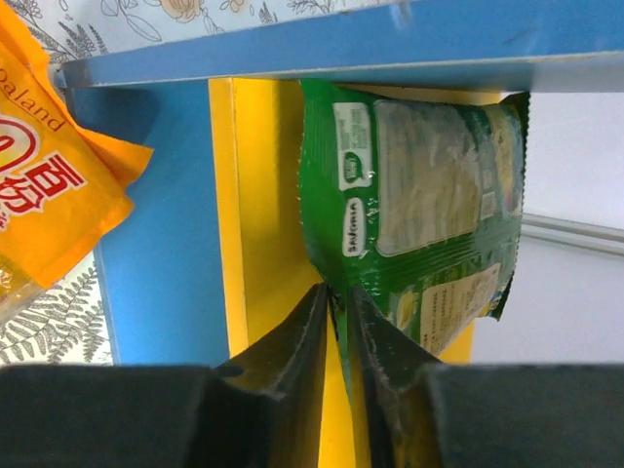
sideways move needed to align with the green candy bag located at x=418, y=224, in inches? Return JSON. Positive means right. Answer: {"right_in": 1.3}
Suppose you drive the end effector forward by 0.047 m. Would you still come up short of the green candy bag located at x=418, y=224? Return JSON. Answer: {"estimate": false}
